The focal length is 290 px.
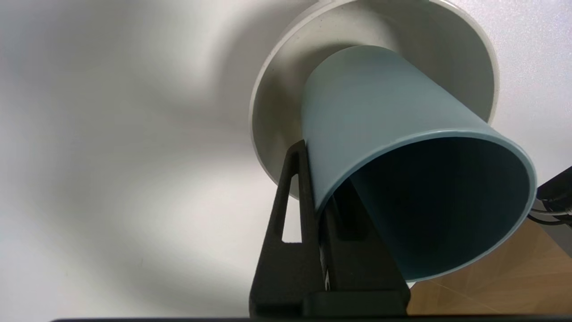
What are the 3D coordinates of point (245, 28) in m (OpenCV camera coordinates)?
(-0.024, -0.081, 0.178)

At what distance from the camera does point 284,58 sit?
17.4cm

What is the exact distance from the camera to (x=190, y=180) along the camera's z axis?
0.246 meters

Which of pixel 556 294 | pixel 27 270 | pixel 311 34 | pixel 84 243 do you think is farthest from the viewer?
pixel 556 294

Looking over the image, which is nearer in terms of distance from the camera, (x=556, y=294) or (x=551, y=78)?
(x=551, y=78)

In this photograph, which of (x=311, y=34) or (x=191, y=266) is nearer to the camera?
(x=311, y=34)

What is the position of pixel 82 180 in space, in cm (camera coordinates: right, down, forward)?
(-17.8, 1.9, 25.3)

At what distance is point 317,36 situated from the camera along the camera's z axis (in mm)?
171

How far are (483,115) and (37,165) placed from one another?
32.8 cm

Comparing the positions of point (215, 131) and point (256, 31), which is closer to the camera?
point (256, 31)

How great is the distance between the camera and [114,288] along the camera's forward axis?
346 mm

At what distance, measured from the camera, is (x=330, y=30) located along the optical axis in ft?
0.556

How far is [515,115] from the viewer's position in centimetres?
19.4

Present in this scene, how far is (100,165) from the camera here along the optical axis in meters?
0.243

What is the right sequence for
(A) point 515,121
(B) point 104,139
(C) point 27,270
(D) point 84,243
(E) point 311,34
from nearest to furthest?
1. (E) point 311,34
2. (A) point 515,121
3. (B) point 104,139
4. (D) point 84,243
5. (C) point 27,270

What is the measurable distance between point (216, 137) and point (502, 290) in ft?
6.435

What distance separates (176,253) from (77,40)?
0.695 feet

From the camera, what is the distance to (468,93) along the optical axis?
0.470ft

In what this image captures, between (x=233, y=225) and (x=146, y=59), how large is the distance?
159 millimetres

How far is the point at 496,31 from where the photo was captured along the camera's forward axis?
16.5 cm

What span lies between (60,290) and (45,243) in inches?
3.54

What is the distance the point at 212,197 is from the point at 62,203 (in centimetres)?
14.6

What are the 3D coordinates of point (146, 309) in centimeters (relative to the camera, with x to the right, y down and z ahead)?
(-17.6, 19.3, 36.7)
